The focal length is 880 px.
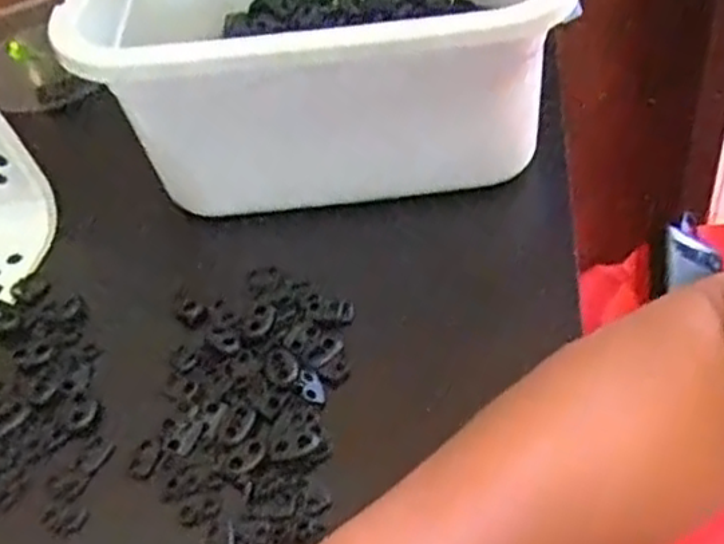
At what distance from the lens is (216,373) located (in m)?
0.435

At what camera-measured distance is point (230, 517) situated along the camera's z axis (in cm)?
39.0

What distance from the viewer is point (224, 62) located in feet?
1.394

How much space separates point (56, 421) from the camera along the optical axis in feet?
1.431

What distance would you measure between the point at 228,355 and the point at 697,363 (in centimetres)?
22.7

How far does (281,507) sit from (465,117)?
0.219 m

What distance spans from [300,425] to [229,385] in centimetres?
4.2

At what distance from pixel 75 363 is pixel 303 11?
0.269 m

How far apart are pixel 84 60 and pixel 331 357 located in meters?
0.178

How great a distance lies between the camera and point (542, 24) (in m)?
0.410

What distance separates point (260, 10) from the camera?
1.905 feet

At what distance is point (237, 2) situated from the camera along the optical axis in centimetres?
58.9

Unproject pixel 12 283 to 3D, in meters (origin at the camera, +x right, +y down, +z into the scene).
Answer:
(-0.185, 0.006, 0.502)

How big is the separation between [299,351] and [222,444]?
0.188 feet

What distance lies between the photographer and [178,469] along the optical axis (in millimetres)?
407

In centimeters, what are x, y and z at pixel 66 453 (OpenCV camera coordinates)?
(-13.5, 8.4, 42.9)

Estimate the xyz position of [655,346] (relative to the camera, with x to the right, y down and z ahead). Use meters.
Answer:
(0.115, 0.029, 0.335)

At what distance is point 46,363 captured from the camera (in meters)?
0.464
